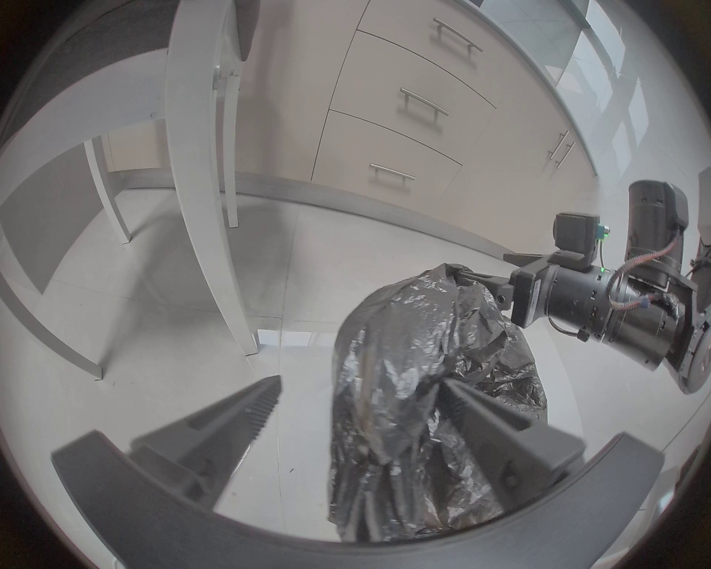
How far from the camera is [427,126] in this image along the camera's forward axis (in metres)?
0.432

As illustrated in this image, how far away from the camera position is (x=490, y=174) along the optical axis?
0.545m

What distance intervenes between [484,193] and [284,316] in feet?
2.632

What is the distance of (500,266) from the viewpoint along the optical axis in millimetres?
972

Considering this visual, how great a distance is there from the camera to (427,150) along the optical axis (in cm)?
49.1

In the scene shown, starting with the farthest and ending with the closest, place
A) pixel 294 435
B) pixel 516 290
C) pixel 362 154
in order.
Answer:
1. pixel 362 154
2. pixel 294 435
3. pixel 516 290

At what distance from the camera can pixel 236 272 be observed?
40.7 cm

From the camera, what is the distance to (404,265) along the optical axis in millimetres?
628

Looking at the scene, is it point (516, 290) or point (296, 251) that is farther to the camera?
point (296, 251)

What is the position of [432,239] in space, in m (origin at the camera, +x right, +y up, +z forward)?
(0.353, 0.209, 0.828)

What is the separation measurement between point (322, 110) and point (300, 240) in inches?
14.37

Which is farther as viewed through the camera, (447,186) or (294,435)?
(447,186)

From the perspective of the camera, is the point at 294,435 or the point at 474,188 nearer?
the point at 294,435

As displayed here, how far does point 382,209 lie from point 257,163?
0.474 metres

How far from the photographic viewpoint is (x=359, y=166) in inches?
20.71

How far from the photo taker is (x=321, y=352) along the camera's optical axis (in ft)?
1.190

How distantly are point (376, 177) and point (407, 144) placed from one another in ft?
0.460

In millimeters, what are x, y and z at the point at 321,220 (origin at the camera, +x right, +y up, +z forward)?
(-116, 220, 633)

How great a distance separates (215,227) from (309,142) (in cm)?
48.9

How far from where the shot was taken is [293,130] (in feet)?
1.368

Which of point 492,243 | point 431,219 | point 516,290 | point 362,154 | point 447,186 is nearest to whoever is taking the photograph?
point 516,290

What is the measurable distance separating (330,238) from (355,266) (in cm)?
12.9

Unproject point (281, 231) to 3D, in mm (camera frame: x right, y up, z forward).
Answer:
(-220, 159, 539)
